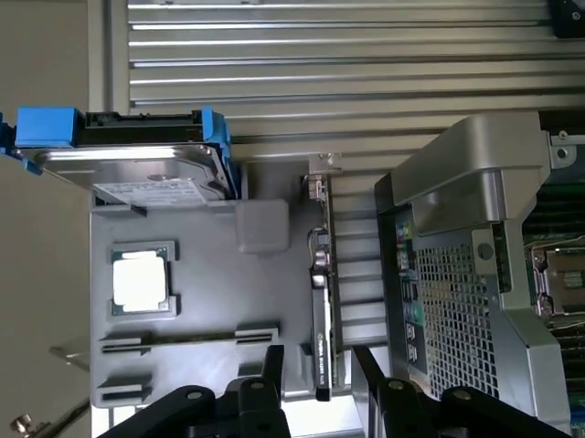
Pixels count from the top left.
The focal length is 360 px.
Which one's further back, the spot at (76, 130) or the spot at (436, 101)? -> the spot at (436, 101)
Find which of the spot at (75, 120) and the spot at (317, 413) lies farther from the camera. -> the spot at (317, 413)
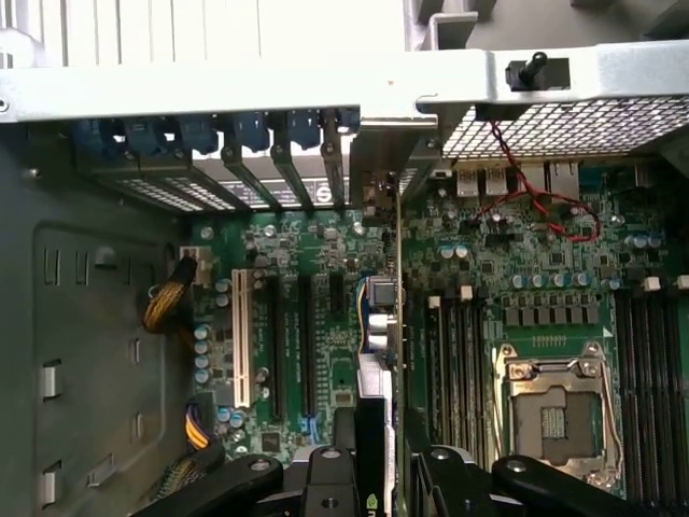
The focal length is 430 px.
Which one's further back, the spot at (134, 119) or the spot at (183, 402)? -> the spot at (183, 402)
Find which of the spot at (81, 304) and the spot at (578, 447) lies farther from the camera. -> the spot at (578, 447)
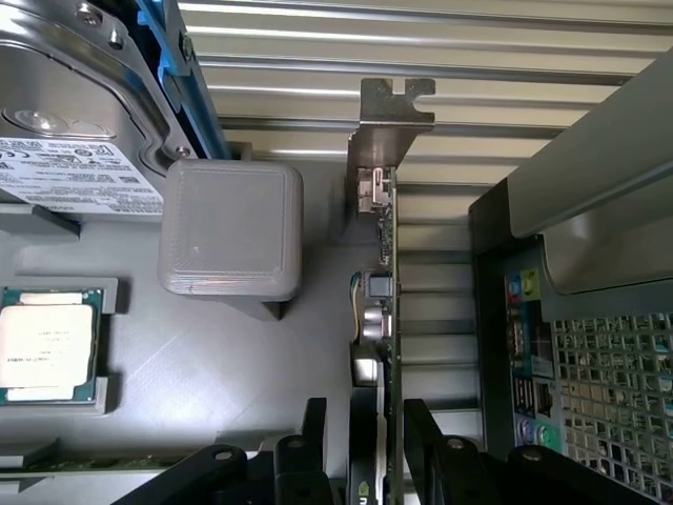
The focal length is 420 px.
Which one's further back, the spot at (38, 278) or the spot at (135, 148)? -> the spot at (38, 278)
Find which of the spot at (474, 22) and the spot at (338, 332) lies farther from the camera. -> the spot at (474, 22)
